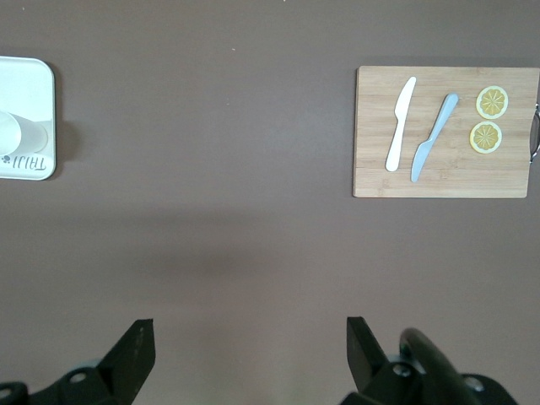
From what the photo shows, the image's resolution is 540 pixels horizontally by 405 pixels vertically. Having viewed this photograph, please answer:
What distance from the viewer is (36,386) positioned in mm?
674

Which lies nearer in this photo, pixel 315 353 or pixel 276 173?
pixel 276 173

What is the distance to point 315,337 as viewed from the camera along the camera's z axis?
0.661m

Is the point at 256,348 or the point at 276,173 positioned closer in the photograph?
the point at 276,173

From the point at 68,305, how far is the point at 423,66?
83.1 cm

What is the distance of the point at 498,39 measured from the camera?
0.593 m

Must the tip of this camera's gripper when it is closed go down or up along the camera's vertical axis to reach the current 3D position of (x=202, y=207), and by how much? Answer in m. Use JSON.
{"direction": "up", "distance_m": 0.052}

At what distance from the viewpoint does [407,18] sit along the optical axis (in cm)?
58.8

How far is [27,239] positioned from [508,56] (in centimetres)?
98.0

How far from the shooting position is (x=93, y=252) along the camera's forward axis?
640 millimetres

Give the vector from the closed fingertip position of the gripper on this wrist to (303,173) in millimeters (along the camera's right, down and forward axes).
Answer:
(70, -118, 458)

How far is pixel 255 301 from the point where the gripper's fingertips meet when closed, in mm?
507

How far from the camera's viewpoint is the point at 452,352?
665 mm

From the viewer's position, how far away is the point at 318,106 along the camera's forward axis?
0.607 meters

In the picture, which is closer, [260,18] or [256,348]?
[260,18]

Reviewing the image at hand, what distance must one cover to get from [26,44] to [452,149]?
809mm

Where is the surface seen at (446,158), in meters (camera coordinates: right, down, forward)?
(0.327, -0.085, 0.606)

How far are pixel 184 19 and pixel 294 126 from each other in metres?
0.278

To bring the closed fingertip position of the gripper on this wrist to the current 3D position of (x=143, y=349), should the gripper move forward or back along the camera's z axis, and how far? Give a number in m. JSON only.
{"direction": "back", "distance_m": 0.029}

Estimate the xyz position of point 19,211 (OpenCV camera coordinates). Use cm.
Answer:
(-49.2, 1.5, 63.0)

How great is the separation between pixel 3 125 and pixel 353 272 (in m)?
0.666

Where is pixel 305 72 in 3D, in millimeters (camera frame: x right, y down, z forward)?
(63, -241, 600)

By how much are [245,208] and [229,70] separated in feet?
0.849

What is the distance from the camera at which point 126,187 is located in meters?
0.625

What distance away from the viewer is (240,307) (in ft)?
2.143
